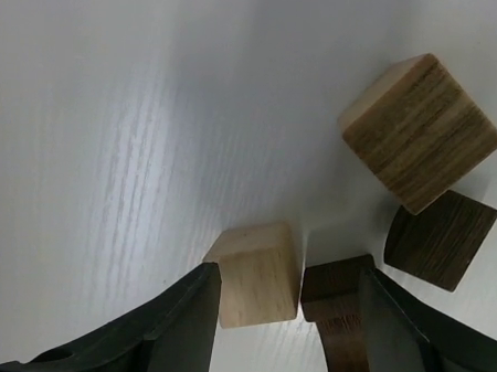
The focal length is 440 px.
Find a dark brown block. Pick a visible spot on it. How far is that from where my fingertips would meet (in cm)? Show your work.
Where the fingertips would meet: at (284, 280), depth ≈ 14.9 cm
Dark brown block: at (441, 241), depth ≈ 15.9 cm
Forward = object depth - fingertip depth = 15.9 - 14.9 = 1.0 cm
Right of the fingertips ≈ 5.7 cm
Down from the fingertips ≈ -1.3 cm
Straight-line distance = √(forward² + right² + down²) = √(1.0² + 5.7² + (-1.3)²) = 5.9 cm
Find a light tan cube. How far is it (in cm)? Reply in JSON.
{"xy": [254, 275], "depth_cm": 15.3}
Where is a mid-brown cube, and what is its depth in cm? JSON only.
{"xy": [423, 130], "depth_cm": 10.8}
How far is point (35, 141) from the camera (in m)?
0.176
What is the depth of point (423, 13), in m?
0.152
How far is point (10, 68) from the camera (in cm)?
16.8
